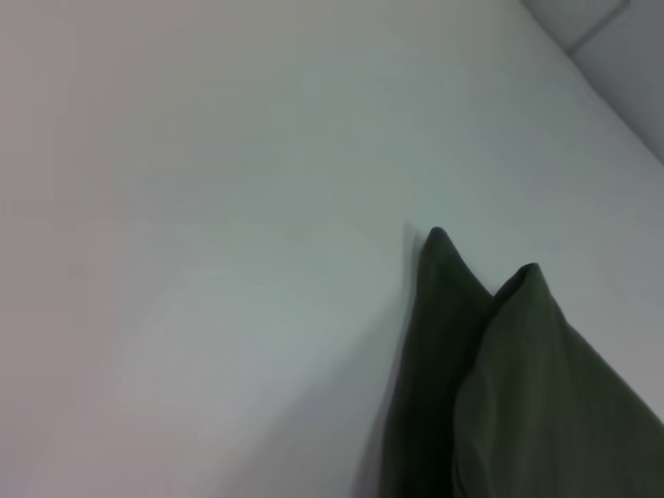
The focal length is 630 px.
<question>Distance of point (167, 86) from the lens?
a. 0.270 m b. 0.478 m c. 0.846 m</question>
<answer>a</answer>
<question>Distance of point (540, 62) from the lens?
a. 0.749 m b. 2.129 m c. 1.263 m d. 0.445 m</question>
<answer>a</answer>
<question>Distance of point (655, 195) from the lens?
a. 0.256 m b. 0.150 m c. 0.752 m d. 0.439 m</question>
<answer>c</answer>
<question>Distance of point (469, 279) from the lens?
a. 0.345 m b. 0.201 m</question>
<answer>a</answer>
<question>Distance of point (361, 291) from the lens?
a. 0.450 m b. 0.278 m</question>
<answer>b</answer>
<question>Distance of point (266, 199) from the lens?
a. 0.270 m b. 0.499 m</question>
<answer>a</answer>
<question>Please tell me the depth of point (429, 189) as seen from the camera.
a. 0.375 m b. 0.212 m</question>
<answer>a</answer>
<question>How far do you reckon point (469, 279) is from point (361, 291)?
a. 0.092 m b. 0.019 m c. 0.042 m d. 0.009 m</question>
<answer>a</answer>
